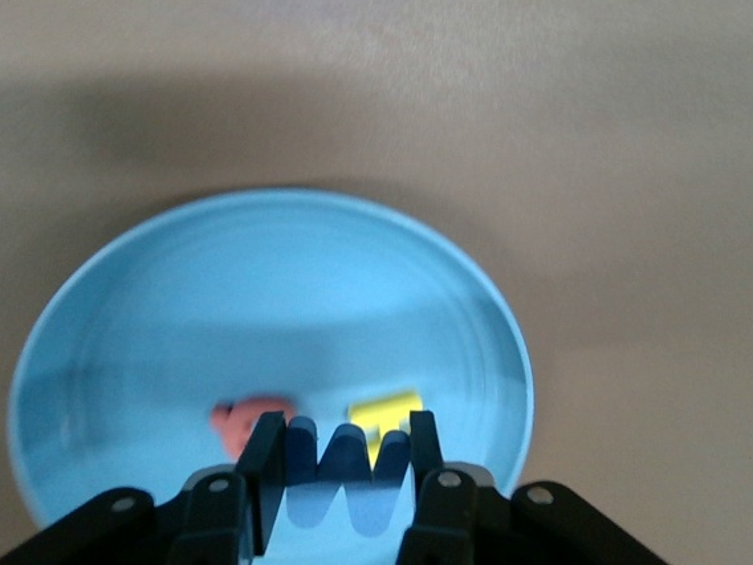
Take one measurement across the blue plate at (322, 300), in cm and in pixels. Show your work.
Physical size ~ 18.0 cm
Edges: (17, 367), (518, 331)
Size in the image = sqrt((518 - 17)**2 + (367 - 331)**2) = 502 px
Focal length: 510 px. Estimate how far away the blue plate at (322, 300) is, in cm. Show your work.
Distance = focal length * physical size / size in the image = 510 * 18.0 / 502 = 18.3 cm
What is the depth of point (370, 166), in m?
0.197
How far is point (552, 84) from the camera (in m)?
0.197
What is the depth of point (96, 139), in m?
0.181
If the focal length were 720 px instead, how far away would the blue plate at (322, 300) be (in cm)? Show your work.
Distance = focal length * physical size / size in the image = 720 * 18.0 / 502 = 25.8 cm
